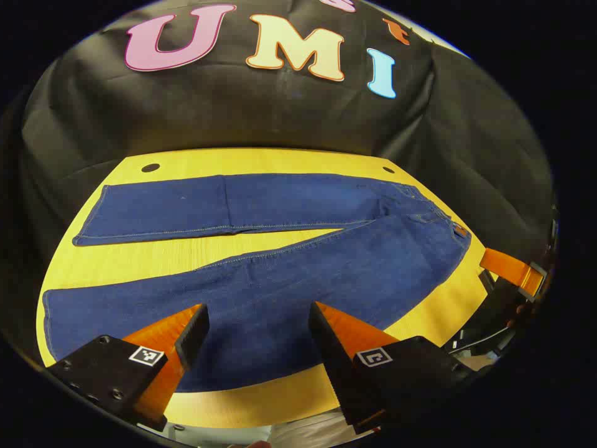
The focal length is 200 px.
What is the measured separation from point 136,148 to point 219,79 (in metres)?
0.330

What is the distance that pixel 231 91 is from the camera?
1.242 feet

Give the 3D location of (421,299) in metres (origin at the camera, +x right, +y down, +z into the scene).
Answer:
(0.170, 0.110, 0.208)

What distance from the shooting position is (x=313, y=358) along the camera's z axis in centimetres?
13.0

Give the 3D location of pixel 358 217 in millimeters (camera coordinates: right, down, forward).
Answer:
(106, -13, 335)

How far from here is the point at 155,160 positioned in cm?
39.6

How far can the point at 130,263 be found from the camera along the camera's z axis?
0.166 meters

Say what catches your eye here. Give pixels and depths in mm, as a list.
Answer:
- yellow table [161, 254]: 191 mm

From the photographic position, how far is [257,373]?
110mm

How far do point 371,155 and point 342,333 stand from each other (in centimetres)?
74.7

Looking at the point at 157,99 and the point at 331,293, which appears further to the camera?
the point at 157,99

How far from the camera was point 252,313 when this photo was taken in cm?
15.6

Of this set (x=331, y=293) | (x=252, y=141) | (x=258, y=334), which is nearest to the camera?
(x=258, y=334)

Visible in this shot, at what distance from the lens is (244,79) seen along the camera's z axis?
0.362 meters

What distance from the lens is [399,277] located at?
0.231m

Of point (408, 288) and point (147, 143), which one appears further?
point (147, 143)

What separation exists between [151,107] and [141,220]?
1.292ft

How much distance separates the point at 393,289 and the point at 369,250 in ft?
0.229
